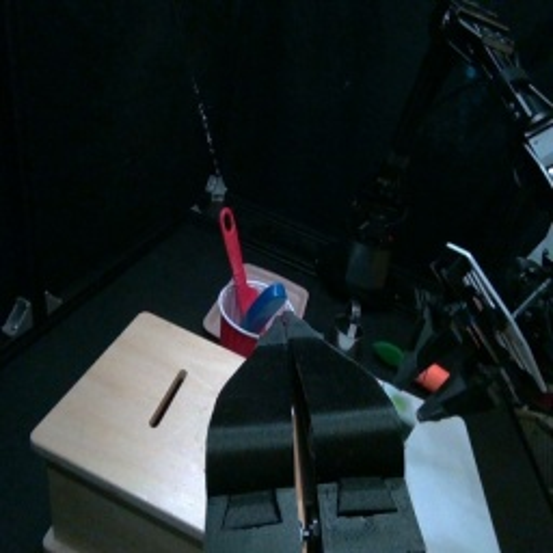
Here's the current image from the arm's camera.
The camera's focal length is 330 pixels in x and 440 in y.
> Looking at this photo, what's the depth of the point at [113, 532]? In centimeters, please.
26.8 cm or so.
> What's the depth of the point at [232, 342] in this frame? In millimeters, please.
Approximately 409 mm.
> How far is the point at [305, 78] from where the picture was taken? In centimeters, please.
About 91.3 cm from the camera.
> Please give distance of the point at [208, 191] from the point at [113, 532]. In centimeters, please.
My estimate is 79.7 cm.
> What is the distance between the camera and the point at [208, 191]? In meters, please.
I'd say 0.979 m.
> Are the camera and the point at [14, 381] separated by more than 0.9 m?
No
